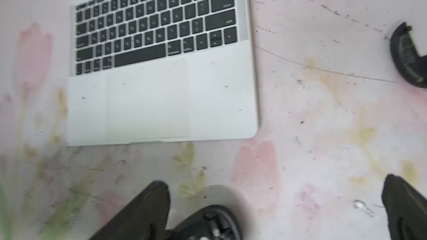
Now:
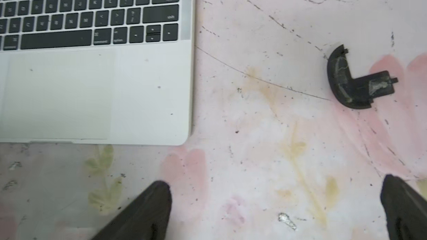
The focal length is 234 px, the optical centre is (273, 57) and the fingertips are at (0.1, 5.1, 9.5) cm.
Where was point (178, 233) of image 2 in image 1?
[257, 220]
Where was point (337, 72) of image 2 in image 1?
[402, 52]
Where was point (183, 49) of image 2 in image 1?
[243, 49]
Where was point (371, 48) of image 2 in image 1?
out of view
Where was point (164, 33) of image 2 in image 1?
[224, 37]
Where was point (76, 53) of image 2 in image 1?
[155, 65]
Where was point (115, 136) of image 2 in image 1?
[194, 134]
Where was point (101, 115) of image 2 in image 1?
[181, 116]
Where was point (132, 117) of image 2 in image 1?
[206, 115]
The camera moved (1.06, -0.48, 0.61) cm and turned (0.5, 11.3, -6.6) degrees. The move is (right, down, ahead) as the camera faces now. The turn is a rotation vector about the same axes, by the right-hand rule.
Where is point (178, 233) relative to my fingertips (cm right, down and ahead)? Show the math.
Same point in image 1: (257, 220)
Lens distortion: small, but non-square pixels can throw off triangulation
Estimated depth ≈ 21.9 cm
Right of the camera ≈ -9.0 cm
Down from the camera ≈ 15.4 cm
Offset = (right, down, depth) - fingertips = (-9.0, 15.4, 21.9) - (0.1, 5.1, 9.5) = (-9.1, 10.3, 12.4) cm
Between the fingers? no
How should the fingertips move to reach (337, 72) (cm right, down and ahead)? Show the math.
Same point in image 1: (402, 52)
Lens distortion: small
With the camera's turn undone = (402, 52) rotated by (-0.5, -11.3, 6.6) degrees = (347, 65)
Shift in x = 347 - 337 = 10 px
Pixels from centre = 347 - 273 = 74 px
Depth = (focal length × move right - pixels from centre × move ahead) / shift = (234 × 1.06 - 74 × 0.61) / 10 = (248.04 - 45.14) / 10 = 202.9 / 10 = 20.3 cm
Right of the camera = (x - centre x) × depth / focal length = (337 - 273) × 20.3 / 234 = 5.6 cm
Down from the camera = (y - centre y) × depth / focal length = (72 - 57) × 20.3 / 234 = 1.3 cm
Offset = (right, down, depth) - fingertips = (5.6, 1.3, 20.3) - (0.1, 5.1, 9.5) = (5.5, -3.8, 10.8) cm
Between the fingers? no
